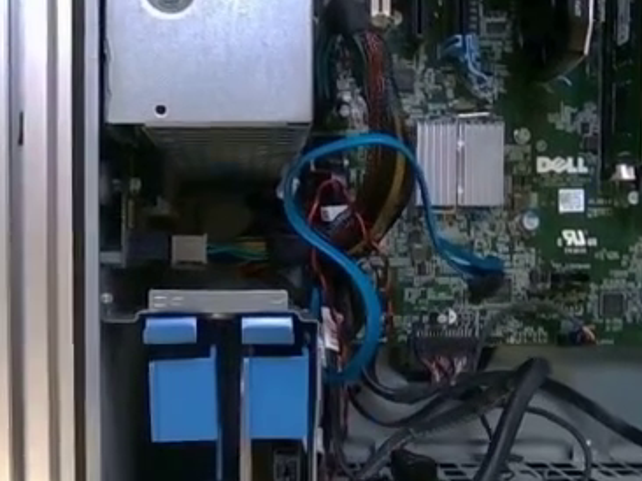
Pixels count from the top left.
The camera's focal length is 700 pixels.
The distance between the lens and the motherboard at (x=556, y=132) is 15 in.
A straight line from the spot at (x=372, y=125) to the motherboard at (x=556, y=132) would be 5 in long.
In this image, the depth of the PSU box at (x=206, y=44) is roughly 8 in.
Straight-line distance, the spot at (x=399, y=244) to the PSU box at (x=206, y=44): 7 in.
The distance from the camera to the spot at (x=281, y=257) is 12 in.
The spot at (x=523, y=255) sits 15 in from the camera.
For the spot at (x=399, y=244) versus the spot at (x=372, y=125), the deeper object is the spot at (x=399, y=244).
